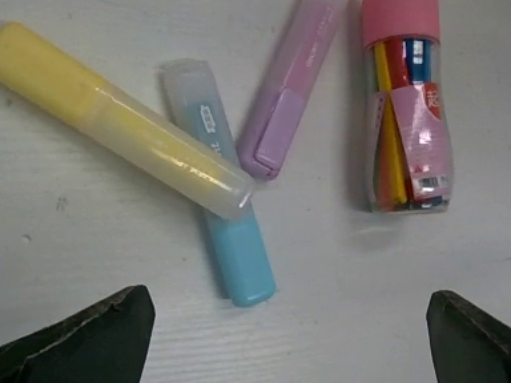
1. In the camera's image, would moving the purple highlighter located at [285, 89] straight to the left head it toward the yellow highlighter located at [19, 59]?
yes
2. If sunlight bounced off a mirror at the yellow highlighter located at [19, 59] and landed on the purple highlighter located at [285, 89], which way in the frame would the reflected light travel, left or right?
right
